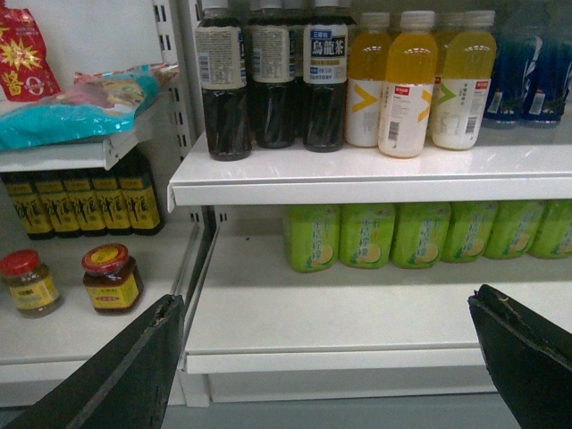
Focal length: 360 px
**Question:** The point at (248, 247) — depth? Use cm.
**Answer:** ~79.4 cm

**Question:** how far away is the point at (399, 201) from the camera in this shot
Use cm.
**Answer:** ~47.2 cm

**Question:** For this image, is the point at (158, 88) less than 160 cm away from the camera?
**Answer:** yes

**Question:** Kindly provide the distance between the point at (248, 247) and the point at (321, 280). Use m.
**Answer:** ~0.190 m

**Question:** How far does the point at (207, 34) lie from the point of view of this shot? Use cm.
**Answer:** ~44.3 cm

